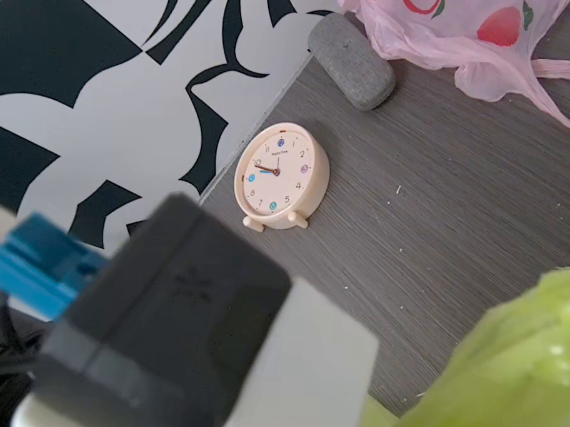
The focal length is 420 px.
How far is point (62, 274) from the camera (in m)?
0.07
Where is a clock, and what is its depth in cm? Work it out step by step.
Location: (280, 183)
Opposite edges: (277, 123), (286, 228)
Apparent span = sqrt((286 - 277)^2 + (228 - 123)^2) = 105 px
Actual span ≈ 13.1 cm
Distance = focal length * actual span / apparent span = 420 * 13.1 / 105 = 52.4 cm
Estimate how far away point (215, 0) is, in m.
0.54
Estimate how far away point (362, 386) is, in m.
0.07
